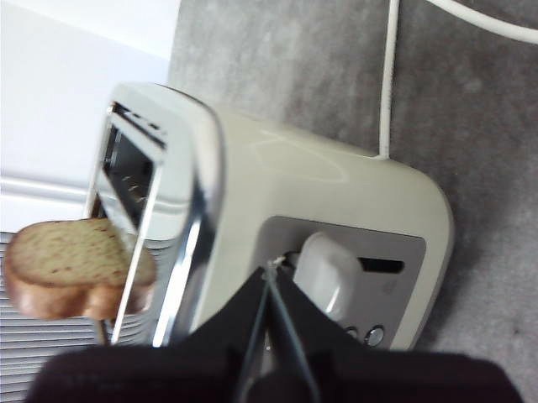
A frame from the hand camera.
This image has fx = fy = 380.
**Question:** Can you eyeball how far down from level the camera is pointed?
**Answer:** About 32°.

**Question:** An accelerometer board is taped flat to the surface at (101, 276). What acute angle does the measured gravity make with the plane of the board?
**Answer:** About 10°.

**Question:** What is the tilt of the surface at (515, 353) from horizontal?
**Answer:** About 0°.

